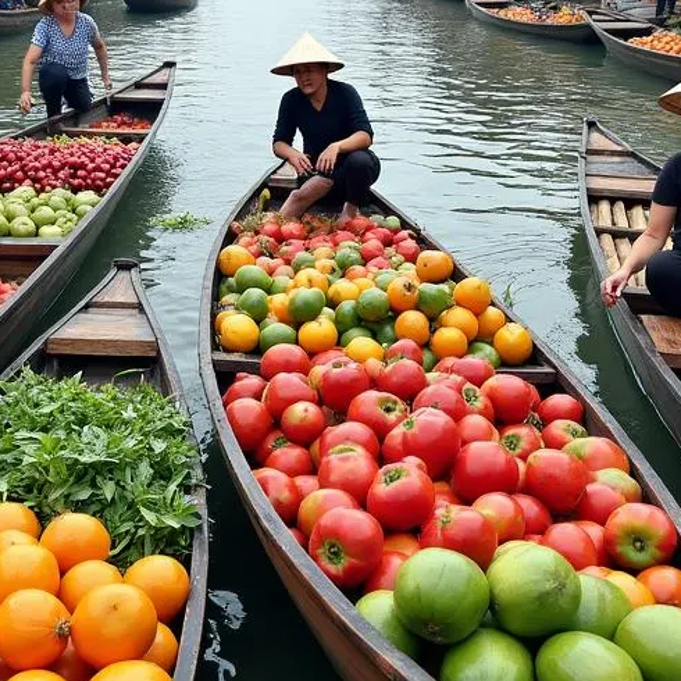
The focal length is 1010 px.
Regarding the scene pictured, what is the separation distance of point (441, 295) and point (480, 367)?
62 cm

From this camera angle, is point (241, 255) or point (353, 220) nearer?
point (241, 255)

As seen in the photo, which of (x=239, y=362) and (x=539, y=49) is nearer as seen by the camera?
(x=239, y=362)

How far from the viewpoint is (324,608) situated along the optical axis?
2339 mm

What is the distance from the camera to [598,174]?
795 cm

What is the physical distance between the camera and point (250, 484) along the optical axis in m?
2.95

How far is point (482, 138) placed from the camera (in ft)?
39.3

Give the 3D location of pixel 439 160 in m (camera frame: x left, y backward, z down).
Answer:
(-1.05, -10.83, -1.92)

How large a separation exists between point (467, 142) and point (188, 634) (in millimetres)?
9918

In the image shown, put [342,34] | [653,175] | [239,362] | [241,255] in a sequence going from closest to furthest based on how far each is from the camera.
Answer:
[239,362] → [241,255] → [653,175] → [342,34]

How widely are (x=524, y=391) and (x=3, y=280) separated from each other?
3.27m

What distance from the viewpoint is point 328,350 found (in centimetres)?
390

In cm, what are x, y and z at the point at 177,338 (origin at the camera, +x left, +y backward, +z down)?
(96, -586, -1)

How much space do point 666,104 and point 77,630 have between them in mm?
3969

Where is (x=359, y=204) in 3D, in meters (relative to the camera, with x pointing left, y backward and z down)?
(-0.12, -6.84, -0.92)

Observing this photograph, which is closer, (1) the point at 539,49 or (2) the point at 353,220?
(2) the point at 353,220

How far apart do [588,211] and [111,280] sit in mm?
3466

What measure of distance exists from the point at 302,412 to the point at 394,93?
12.3 m

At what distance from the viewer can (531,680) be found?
87.3 inches

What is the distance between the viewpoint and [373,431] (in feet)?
10.4

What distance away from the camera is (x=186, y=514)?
2883 mm

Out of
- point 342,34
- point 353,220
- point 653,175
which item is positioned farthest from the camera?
point 342,34

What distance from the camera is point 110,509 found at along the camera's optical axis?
2.88 m
